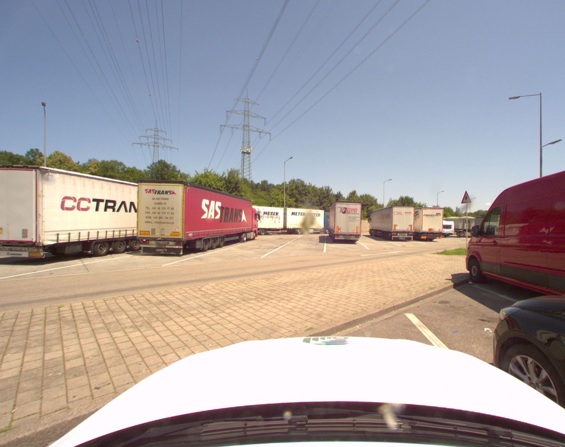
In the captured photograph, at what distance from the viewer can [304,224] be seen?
149 ft

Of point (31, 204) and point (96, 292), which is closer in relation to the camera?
point (96, 292)

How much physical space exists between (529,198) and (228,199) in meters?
19.6

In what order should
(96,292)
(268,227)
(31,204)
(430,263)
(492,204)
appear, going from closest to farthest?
1. (492,204)
2. (96,292)
3. (430,263)
4. (31,204)
5. (268,227)

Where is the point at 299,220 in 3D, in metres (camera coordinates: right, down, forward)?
(3.07, -0.38, 44.83)

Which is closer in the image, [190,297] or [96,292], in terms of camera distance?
[190,297]

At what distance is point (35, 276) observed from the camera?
36.2 feet

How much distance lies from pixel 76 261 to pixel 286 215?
30.7m

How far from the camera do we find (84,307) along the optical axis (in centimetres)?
555

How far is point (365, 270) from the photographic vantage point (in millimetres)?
9076

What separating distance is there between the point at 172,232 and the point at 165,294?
10364 mm

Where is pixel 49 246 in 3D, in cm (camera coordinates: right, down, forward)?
(-972, 98, 1355)

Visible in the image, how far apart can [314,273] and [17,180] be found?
12.8 meters

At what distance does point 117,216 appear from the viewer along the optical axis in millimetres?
17058

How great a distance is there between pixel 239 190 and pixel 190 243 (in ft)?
94.3

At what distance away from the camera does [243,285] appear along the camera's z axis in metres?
7.15

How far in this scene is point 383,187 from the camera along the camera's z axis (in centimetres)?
6595

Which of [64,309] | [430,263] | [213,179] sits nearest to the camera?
[64,309]

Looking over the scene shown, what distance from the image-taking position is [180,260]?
48.5ft

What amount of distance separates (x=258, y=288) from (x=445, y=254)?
445 inches

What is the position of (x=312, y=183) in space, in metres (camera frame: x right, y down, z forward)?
(6.91, -8.66, 61.71)

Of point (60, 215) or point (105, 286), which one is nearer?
point (105, 286)

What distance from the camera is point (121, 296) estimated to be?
20.4ft
